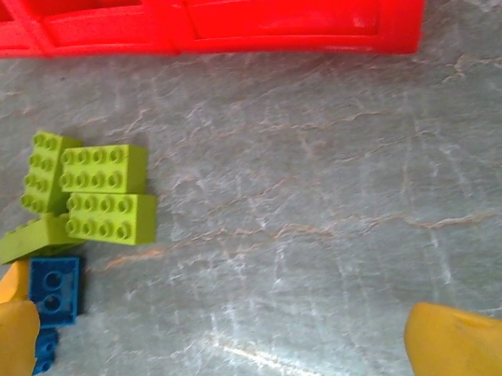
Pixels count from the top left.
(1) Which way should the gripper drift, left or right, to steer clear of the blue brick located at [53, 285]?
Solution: Right
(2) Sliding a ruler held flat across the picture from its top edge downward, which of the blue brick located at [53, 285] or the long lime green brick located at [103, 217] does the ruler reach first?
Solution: The long lime green brick
